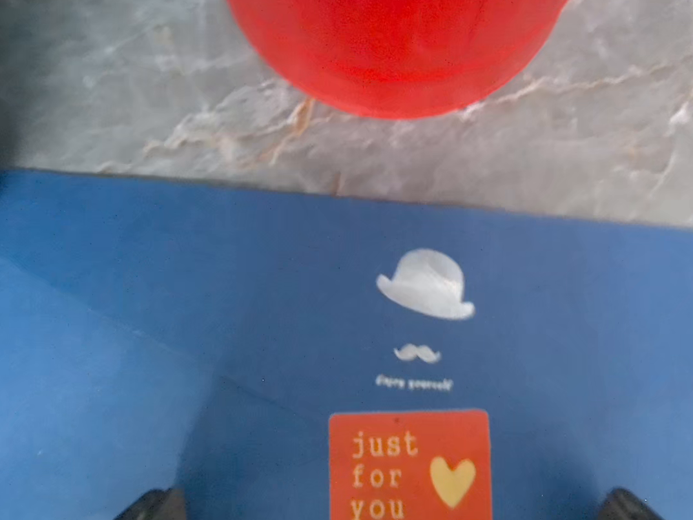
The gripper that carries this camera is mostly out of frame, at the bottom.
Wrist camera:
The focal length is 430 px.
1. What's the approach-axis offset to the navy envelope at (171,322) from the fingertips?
2.1 centimetres
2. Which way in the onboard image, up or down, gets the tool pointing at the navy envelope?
up
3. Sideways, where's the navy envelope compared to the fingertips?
5.1 centimetres left
